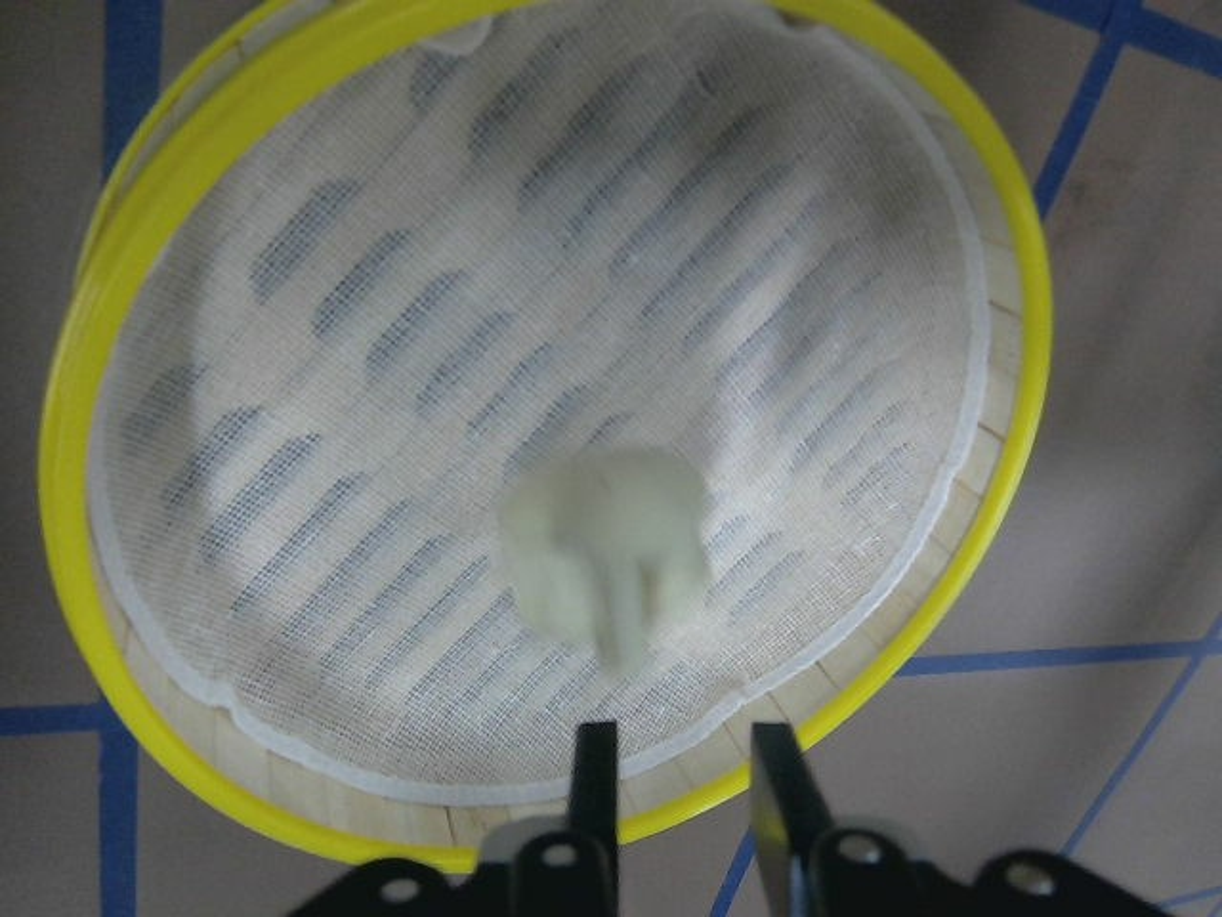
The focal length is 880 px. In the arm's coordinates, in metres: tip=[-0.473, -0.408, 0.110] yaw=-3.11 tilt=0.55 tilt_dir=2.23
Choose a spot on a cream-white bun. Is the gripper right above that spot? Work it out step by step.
Cream-white bun: pixel (610, 547)
Where the gripper would land: (567, 554)
Gap right in the image: about 0.011 m
Gap up in the image: about 0.000 m
Image right, in the arm's axes = (cos(yaw), sin(yaw)) = (cos(-3.11), sin(-3.11)) = (-1.000, -0.032)
Image up, in the arm's axes = (-sin(yaw), cos(yaw)) = (0.032, -1.000)
Move = gap right * image right + gap up * image up = 0.011 * (-1.000, -0.032) + 0.000 * (0.032, -1.000) = (-0.011, 0.000) m
New position = tip + move = (-0.473, -0.408) + (-0.011, 0.000) = (-0.484, -0.408) m
Length of the move = sqrt((-0.011)^2 + 0.000^2) = 0.011 m
Lined up (within 0.02 m)? 0.011 < 0.02, so yes
